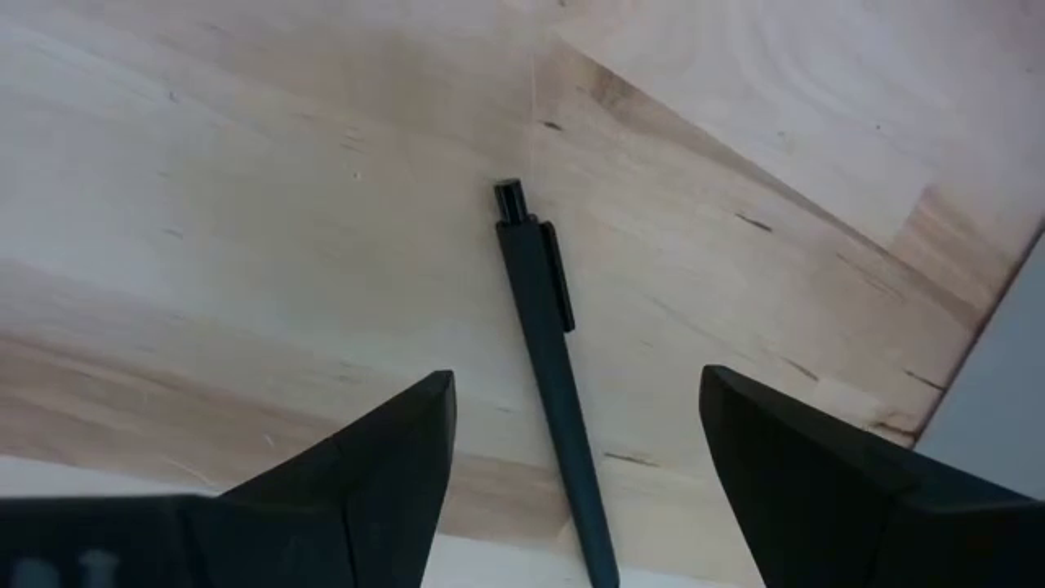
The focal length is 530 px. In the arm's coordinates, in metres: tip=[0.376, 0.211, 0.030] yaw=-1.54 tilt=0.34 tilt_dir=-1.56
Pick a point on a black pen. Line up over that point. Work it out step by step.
Black pen: pixel (528, 239)
Spot straight below the gripper: (533, 339)
Offset right in the picture ≈ -0.001 m
Offset up in the picture ≈ 0.026 m
Picture right, in the arm's axes = (cos(yaw), sin(yaw)) = (cos(-1.54), sin(-1.54)) = (0.031, -1.000)
Picture up, in the arm's axes = (-sin(yaw), cos(yaw)) = (1.000, 0.031)
Move = offset right × picture right + offset up × picture up = -0.001 × (0.031, -1.000) + 0.026 × (1.000, 0.031) = (0.026, 0.002) m
Target = tip + move = (0.376, 0.211) + (0.026, 0.002) = (0.402, 0.213) m
Distance to move = √(0.026² + 0.002²) = 0.026 m
Lined up before moving (within 0.02 m)? 0.026 ≥ 0.02, so no
